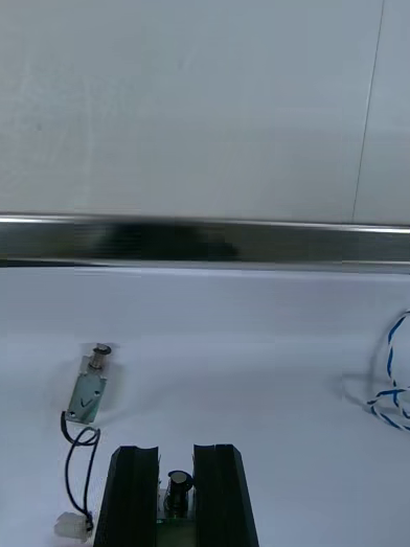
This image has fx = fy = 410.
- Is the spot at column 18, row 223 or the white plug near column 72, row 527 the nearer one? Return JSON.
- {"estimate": "spot at column 18, row 223"}
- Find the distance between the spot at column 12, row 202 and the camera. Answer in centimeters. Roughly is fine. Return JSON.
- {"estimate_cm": 13}
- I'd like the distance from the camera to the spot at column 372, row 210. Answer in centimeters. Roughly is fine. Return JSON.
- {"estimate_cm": 15}
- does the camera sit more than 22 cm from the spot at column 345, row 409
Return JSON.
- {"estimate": false}
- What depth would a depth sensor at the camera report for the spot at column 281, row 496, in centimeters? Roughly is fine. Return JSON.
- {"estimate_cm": 18}
